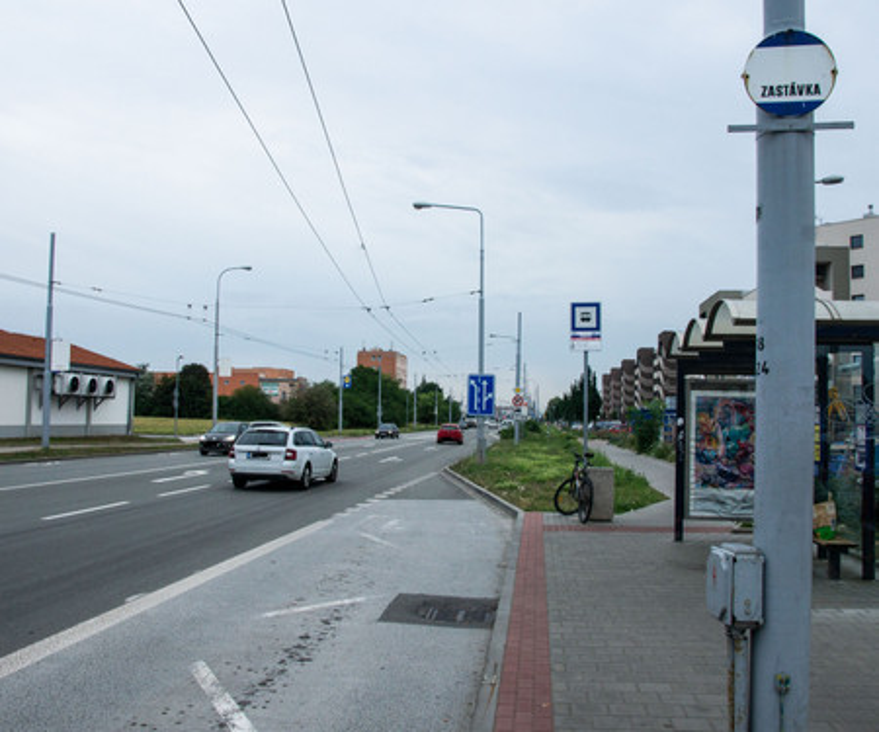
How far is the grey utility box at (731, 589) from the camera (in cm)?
314.3
